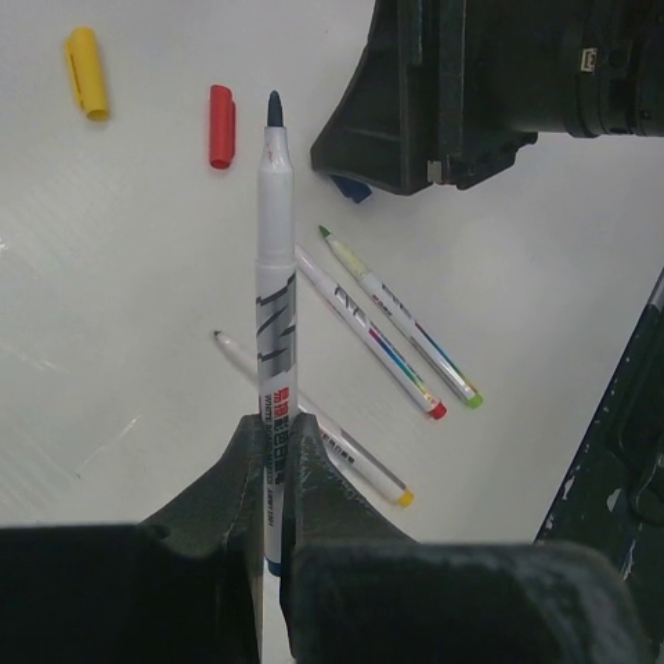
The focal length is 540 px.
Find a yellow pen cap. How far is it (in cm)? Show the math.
Location: (80, 47)
Edge pixels: (78, 28), (94, 120)
Apparent size = √((94 - 78)² + (120 - 28)²) = 93 px
True size ≈ 4.3 cm
Distance from the camera = focal length × true size / apparent size = 540 × 4.3 / 93 = 25.0 cm
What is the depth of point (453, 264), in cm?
33.0
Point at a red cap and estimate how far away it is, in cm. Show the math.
Location: (223, 109)
Edge pixels: (222, 86), (222, 169)
Apparent size = 169 - 86 = 83 px
True size ≈ 4.4 cm
Distance from the camera = focal length × true size / apparent size = 540 × 4.4 / 83 = 28.6 cm
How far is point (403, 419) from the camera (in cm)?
29.0
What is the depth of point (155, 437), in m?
0.231
